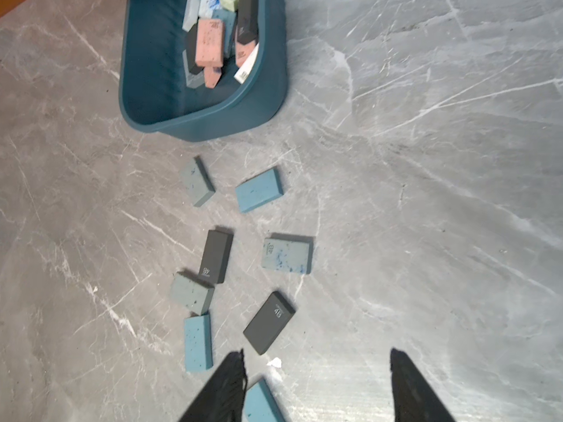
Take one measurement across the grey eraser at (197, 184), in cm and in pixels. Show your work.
True span ≈ 4.7 cm
Opposite edges: (187, 162), (205, 201)
Span in pixels = √((205 - 187)² + (201 - 162)²) = 43 px
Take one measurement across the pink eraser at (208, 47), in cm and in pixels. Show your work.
True span ≈ 4.6 cm
Opposite edges: (208, 67), (210, 19)
Span in pixels = √((210 - 208)² + (67 - 19)²) = 48 px
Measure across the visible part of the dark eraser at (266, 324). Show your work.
True span ≈ 4.8 cm
Opposite edges: (252, 344), (285, 300)
Span in pixels = √((285 - 252)² + (344 - 300)²) = 55 px
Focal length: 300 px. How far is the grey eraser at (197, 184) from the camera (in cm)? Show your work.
Distance from the camera = focal length · true span / span in pixels = 300 · 4.7 / 43 = 32.8 cm
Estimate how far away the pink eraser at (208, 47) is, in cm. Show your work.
Distance from the camera = focal length · true span / span in pixels = 300 · 4.6 / 48 = 28.8 cm
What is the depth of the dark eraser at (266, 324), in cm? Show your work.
Distance from the camera = focal length · true span / span in pixels = 300 · 4.8 / 55 = 26.2 cm
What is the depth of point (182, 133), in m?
0.285
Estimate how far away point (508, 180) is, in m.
0.213
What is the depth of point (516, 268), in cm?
20.2
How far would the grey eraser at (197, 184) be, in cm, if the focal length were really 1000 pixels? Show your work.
Distance from the camera = focal length · true span / span in pixels = 1000 · 4.7 / 43 = 109.3 cm
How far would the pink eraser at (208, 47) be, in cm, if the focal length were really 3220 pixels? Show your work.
Distance from the camera = focal length · true span / span in pixels = 3220 · 4.6 / 48 = 308.6 cm
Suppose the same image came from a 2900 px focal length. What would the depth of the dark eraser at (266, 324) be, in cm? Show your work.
Distance from the camera = focal length · true span / span in pixels = 2900 · 4.8 / 55 = 253.1 cm
